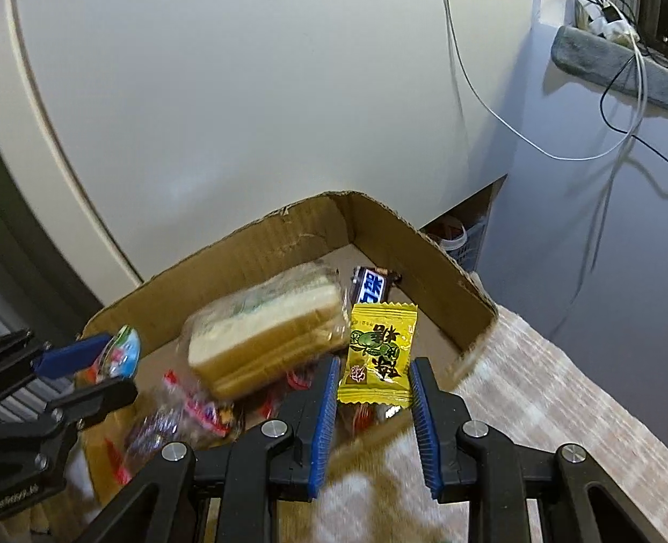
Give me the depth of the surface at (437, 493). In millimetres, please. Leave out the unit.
59
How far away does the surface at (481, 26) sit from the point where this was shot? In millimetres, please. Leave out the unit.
307
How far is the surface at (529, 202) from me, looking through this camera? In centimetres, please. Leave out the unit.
56.6
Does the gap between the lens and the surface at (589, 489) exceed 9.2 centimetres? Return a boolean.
false
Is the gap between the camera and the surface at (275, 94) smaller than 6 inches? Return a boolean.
false
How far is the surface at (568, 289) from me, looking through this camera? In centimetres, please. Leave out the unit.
56.5
